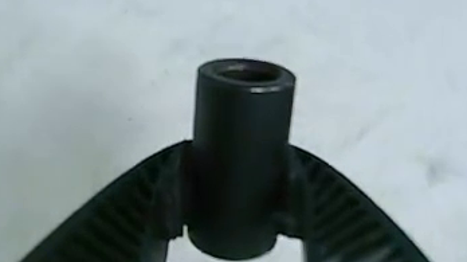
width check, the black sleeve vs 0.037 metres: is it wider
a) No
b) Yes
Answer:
a
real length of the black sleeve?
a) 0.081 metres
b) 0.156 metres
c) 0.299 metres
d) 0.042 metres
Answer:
d
